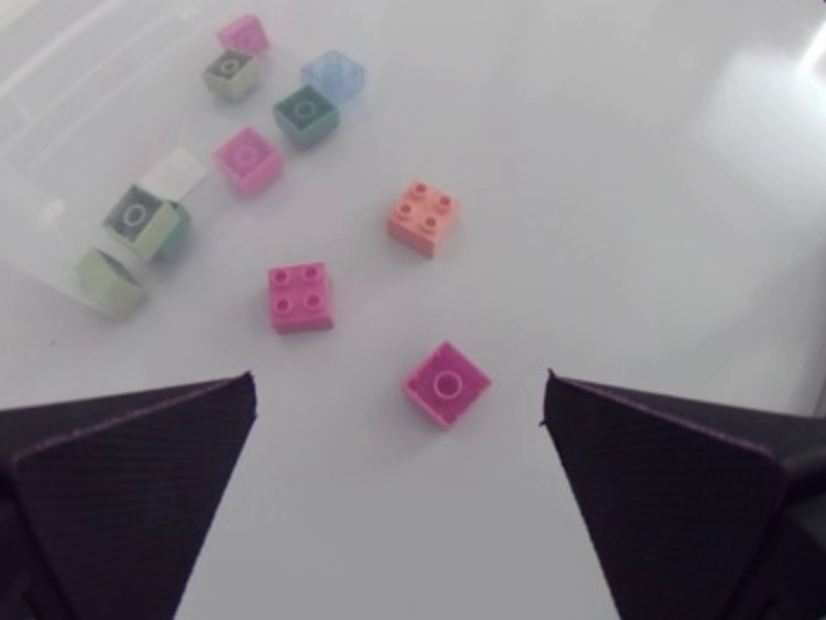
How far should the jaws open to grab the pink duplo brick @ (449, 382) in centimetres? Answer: Approx. 3.3 cm.
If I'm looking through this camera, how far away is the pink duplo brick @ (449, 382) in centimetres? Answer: Approx. 23.6 cm.
